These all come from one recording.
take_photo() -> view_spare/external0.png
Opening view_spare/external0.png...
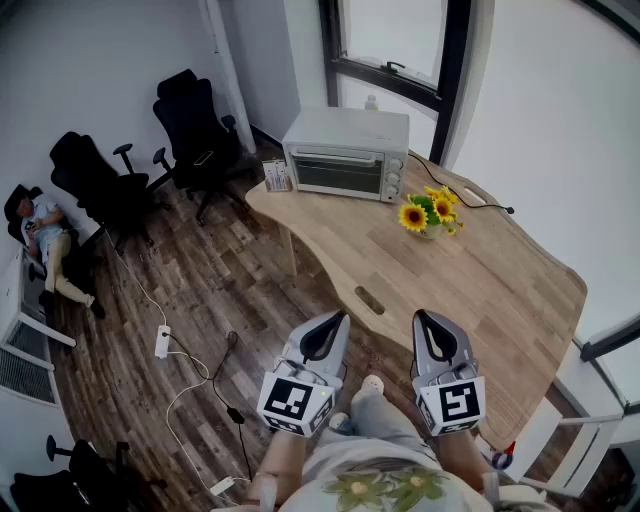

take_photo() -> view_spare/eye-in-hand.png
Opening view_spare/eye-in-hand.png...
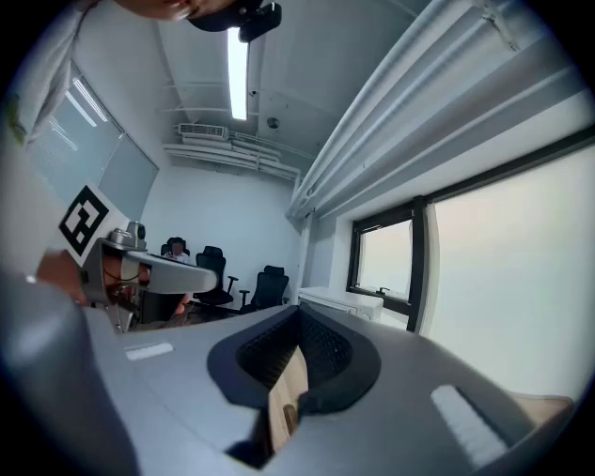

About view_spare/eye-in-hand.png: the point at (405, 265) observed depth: 3 ft
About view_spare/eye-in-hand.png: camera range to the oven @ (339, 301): 2 ft
